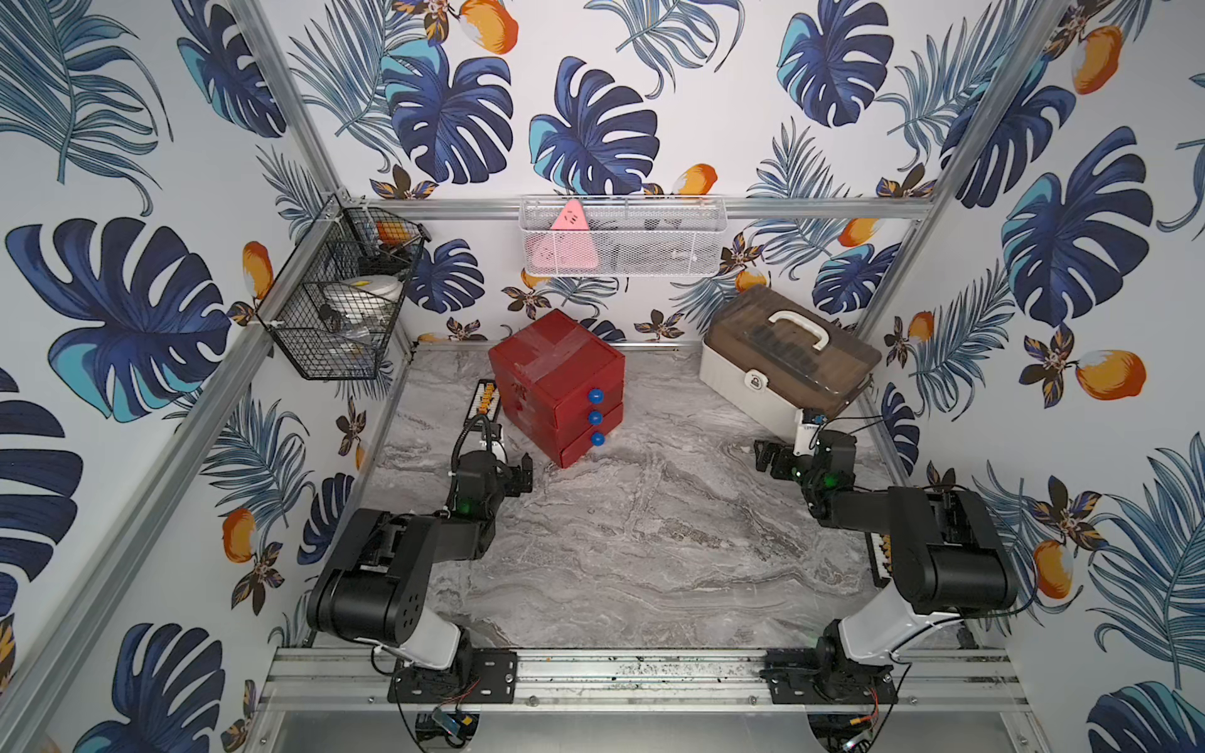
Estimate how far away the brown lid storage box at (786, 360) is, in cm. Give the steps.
Real size: about 24.3 cm
Opposite edges: (761, 409), (811, 310)
Size in pixels = sqrt((811 - 761)^2 + (409 - 310)^2) = 111 px
Focal length: about 470 px
Distance = focal length * real size / size in pixels = 470 * 24.3 / 111 = 102.9 cm
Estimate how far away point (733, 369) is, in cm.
101.8
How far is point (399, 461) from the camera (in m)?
1.019
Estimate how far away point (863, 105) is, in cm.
82.3
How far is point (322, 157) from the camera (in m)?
0.866
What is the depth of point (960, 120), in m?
0.840
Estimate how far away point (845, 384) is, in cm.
88.4
